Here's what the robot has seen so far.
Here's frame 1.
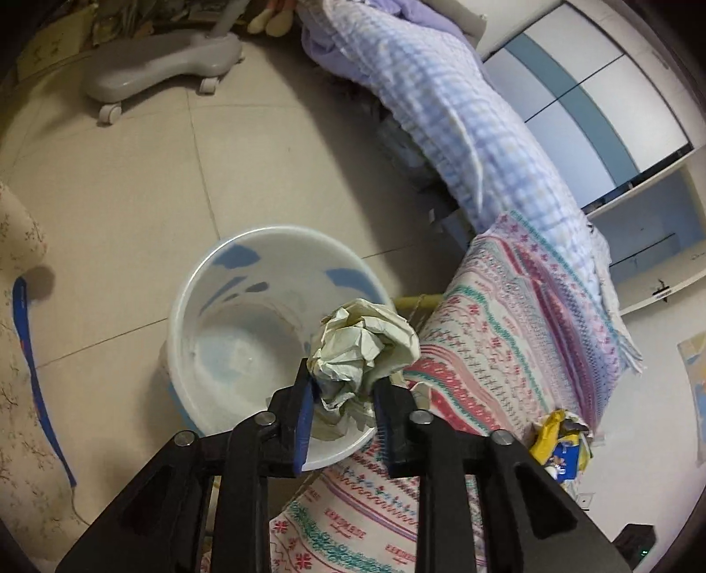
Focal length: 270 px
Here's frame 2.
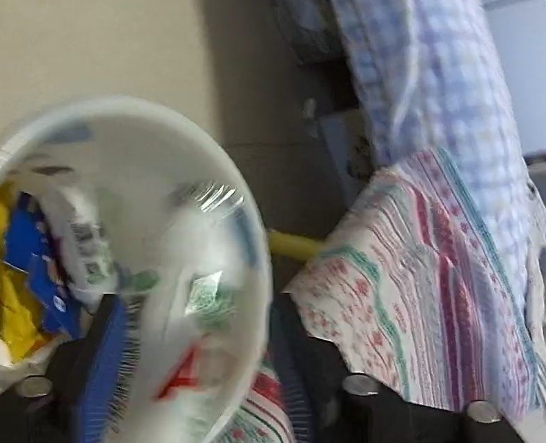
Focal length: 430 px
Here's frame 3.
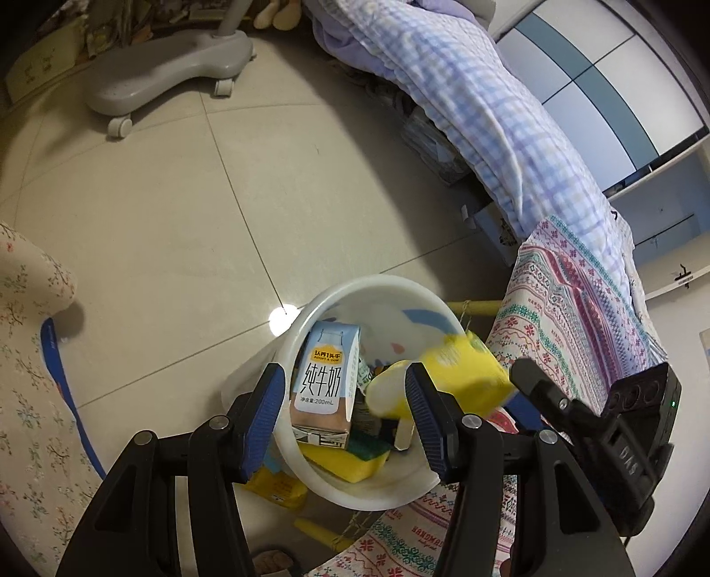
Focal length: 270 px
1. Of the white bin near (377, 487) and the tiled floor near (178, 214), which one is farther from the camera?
the tiled floor
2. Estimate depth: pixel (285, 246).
around 0.570 m
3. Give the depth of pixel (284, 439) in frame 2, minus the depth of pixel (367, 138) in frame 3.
-0.537 m
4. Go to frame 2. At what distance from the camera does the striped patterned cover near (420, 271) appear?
around 0.488 m
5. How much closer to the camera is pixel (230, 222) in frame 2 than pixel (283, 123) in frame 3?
0.409 m
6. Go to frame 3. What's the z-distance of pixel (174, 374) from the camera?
around 0.403 m
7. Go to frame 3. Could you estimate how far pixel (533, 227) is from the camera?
around 0.484 m
